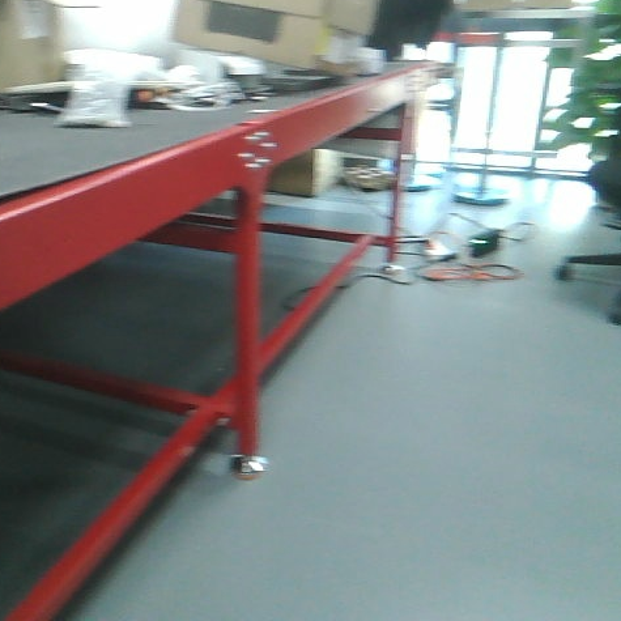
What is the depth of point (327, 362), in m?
2.052
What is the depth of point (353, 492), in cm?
146.2
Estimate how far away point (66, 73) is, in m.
1.782
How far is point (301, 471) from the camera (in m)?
1.528
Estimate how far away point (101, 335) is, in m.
2.249
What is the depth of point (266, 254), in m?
1.279
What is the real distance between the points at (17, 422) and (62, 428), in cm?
13.5
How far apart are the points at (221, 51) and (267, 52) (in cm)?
15.8
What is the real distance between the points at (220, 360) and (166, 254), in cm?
73.8
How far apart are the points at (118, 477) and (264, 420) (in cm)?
39.0
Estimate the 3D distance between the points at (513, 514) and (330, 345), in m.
0.921
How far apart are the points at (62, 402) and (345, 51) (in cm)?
123.3
